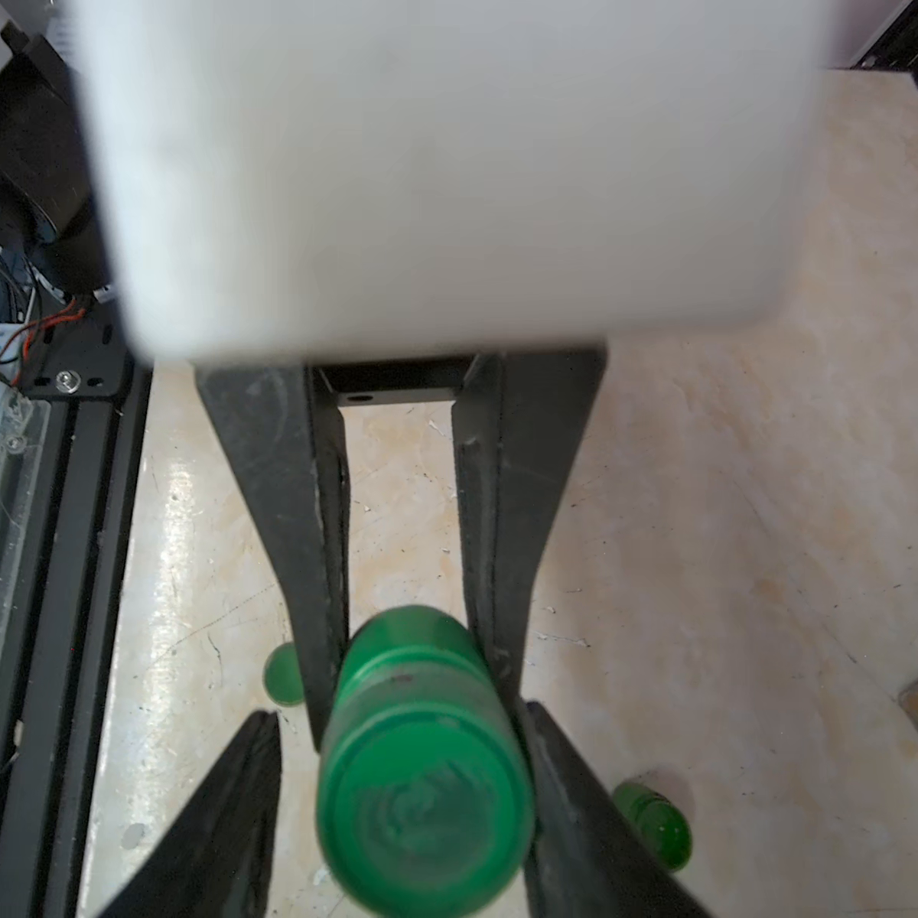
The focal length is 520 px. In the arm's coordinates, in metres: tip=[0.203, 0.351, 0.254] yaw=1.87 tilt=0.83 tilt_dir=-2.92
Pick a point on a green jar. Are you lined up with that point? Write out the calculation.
Green jar: pixel (423, 769)
Going straight down, the gripper lands at: (395, 735)
Gap right in the image ≈ 0.003 m
Gap up in the image ≈ -0.002 m
Image right, in the arm's axes = (cos(yaw), sin(yaw)) = (cos(1.87), sin(1.87)) = (-0.295, 0.956)
Image up, in the arm's axes = (-sin(yaw), cos(yaw)) = (-0.956, -0.295)
Move = gap right × image right + gap up × image up = 0.003 × (-0.295, 0.956) + (-0.002) × (-0.956, -0.295) = (0.001, 0.003) m
Goal = tip + move = (0.203, 0.351) + (0.001, 0.003) = (0.204, 0.354) m
Distance to move = √(0.001² + 0.003²) = 0.003 m
Lined up (within 0.02 m)? 0.003 < 0.02, so yes
